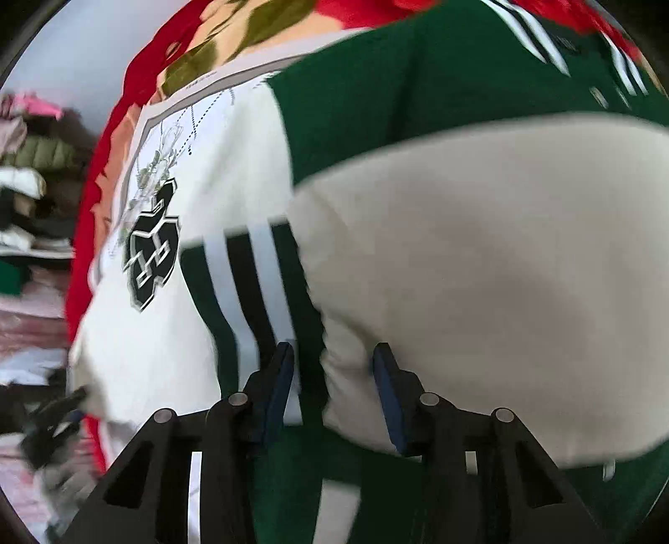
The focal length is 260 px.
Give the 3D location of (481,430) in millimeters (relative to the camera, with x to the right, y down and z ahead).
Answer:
(45, 44, 58)

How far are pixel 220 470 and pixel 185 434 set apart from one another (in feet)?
0.07

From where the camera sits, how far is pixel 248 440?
5.8 cm

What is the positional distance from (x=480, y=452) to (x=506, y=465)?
16 mm

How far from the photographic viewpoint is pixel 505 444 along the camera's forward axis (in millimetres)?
49

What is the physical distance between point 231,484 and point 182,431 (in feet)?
0.10

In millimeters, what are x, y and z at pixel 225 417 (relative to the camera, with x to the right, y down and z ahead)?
(-31, 38, 63)

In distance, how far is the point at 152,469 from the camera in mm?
39

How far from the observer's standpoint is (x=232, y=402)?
0.07m

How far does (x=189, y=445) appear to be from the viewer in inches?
2.28

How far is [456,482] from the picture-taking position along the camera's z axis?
0.132 ft

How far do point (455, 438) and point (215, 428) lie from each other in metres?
0.07

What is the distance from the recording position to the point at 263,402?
74mm

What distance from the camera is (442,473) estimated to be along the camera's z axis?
4.4 cm
